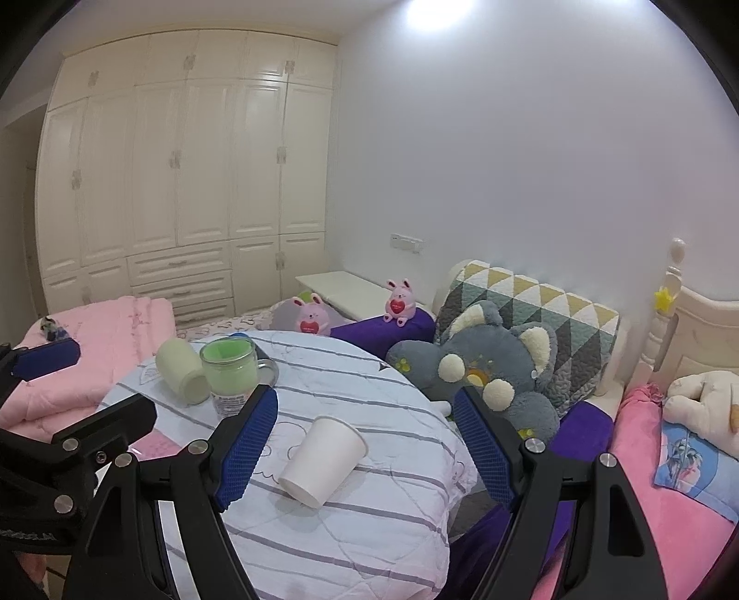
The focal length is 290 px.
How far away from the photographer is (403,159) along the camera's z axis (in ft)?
4.53

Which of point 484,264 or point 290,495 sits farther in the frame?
point 484,264

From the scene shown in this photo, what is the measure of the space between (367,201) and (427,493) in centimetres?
171.6

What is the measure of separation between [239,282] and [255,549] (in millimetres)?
2016

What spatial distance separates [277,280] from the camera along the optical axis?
214.0 centimetres

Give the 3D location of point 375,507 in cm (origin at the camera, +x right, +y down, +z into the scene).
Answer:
(1.1, 19.7, 24.6)

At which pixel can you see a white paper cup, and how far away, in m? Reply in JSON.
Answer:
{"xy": [323, 461], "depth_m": 0.249}

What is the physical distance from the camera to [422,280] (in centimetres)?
146.6

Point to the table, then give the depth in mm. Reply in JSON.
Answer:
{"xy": [369, 544], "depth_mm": 204}

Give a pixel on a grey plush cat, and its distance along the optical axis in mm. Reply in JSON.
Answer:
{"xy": [489, 374], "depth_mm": 753}

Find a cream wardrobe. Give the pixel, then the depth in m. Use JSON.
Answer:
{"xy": [184, 175], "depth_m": 1.450}

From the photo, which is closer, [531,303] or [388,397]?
[388,397]

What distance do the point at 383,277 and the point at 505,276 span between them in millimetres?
878

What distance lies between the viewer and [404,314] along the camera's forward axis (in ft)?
3.35

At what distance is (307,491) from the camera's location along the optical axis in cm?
22.1

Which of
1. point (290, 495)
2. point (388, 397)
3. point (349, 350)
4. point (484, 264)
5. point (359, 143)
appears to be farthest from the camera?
point (359, 143)

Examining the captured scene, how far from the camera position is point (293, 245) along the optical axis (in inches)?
83.40

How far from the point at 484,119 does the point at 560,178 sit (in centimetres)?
43.8

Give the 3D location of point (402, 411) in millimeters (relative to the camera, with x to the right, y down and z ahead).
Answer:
(55, 138, 397)

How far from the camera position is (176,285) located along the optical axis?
1675 millimetres

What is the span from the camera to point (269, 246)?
2015 mm
